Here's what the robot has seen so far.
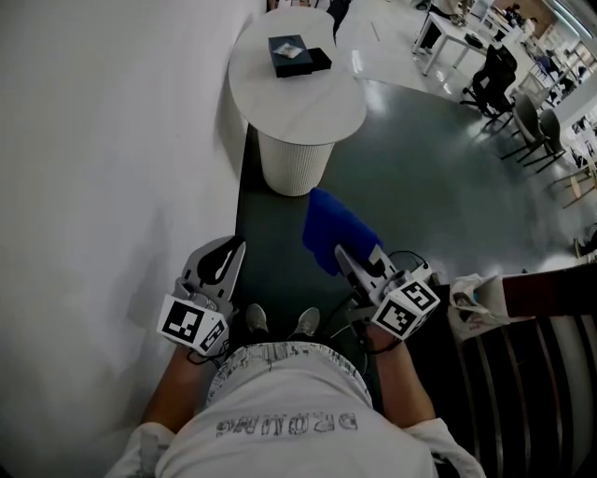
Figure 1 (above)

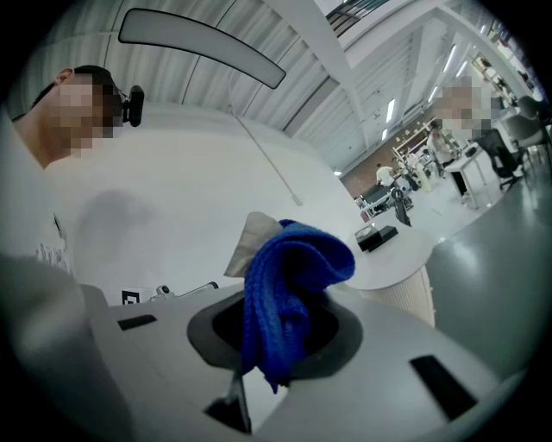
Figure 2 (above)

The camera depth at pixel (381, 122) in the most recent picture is 2.726 meters.
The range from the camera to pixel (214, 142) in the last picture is 0.788 meters.
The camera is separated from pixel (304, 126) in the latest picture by 1.771 meters.
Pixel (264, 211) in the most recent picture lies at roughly 0.741 meters from the camera.
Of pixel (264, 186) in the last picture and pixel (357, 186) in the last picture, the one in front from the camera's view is pixel (264, 186) in the last picture.
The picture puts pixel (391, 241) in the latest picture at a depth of 0.661 meters.
